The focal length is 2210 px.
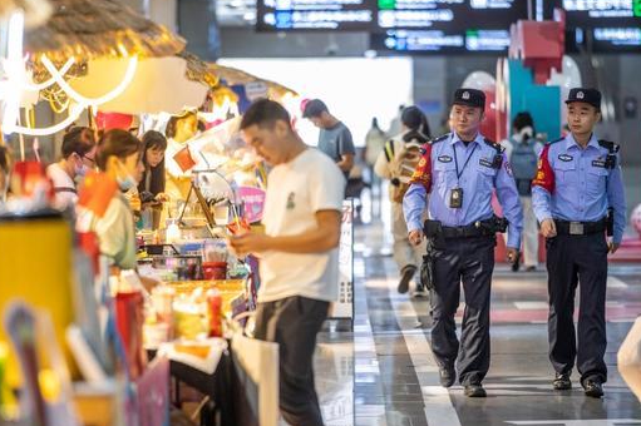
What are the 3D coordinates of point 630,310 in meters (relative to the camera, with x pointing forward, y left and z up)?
(20.67, -2.91, -0.91)

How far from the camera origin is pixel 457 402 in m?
13.6

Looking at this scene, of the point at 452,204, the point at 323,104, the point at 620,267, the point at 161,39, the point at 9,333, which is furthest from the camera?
the point at 620,267

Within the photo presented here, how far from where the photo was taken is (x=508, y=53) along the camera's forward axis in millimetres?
32970

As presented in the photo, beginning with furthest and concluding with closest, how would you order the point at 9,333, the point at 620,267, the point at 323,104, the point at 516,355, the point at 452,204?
the point at 620,267, the point at 323,104, the point at 516,355, the point at 452,204, the point at 9,333

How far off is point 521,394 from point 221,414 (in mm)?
5003

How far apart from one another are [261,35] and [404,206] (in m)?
49.4

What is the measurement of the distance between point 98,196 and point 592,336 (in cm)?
592

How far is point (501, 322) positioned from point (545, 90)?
8505 millimetres

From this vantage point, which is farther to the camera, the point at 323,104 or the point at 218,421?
the point at 323,104

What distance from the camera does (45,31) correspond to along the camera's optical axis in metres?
8.68

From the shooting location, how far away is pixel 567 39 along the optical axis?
35.6 meters

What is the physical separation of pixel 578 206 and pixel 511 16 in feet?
57.3

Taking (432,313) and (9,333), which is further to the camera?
(432,313)

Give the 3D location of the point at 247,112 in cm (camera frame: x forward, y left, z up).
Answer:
(935, 31, 43)

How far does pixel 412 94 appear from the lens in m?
62.1

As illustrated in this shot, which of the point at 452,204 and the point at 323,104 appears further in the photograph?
the point at 323,104

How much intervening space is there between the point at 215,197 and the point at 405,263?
637cm

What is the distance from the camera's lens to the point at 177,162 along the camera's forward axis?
1735 cm

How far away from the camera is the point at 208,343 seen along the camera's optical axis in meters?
9.11

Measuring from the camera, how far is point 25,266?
19.8 feet

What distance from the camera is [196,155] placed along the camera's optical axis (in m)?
17.4

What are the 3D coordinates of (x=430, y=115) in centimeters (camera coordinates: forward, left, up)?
(6108, -306, 269)
